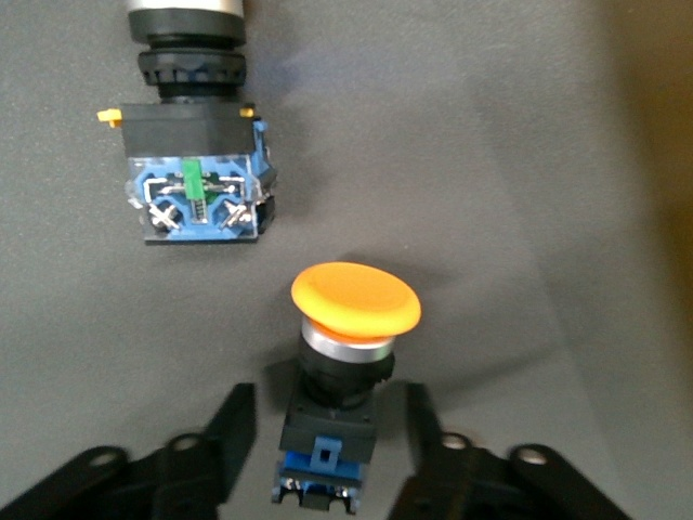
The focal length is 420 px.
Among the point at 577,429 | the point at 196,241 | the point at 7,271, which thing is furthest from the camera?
the point at 577,429

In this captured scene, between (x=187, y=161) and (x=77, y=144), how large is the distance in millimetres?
54

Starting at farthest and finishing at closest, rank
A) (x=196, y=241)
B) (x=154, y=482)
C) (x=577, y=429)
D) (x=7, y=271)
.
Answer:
1. (x=577, y=429)
2. (x=7, y=271)
3. (x=196, y=241)
4. (x=154, y=482)

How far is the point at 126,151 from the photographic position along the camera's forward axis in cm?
11.1

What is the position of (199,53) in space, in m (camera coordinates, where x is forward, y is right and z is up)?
(0.105, -0.038, 0.053)

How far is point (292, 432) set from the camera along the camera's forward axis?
129 millimetres

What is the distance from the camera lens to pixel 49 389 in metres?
0.16

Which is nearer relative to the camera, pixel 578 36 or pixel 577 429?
pixel 578 36

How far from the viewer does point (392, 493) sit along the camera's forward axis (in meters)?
0.18

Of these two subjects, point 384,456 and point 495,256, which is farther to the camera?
point 384,456

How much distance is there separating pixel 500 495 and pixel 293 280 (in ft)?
0.30

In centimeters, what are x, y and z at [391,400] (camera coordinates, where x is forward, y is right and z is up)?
(16.7, 1.7, -5.5)

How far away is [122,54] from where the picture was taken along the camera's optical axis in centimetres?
13.0

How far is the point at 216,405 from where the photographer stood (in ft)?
0.55

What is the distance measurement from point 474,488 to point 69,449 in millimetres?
162

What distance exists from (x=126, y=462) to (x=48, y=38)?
5.02 inches

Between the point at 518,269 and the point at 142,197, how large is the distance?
12.6 centimetres

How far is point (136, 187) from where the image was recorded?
0.12 m

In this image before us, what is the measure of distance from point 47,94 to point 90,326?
0.08 m

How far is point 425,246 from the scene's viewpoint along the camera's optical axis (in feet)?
0.49

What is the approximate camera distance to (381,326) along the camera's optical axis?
119 millimetres

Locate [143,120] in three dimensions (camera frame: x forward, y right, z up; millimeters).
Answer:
(108, -54, 37)

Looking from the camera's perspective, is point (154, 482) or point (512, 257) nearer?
point (154, 482)
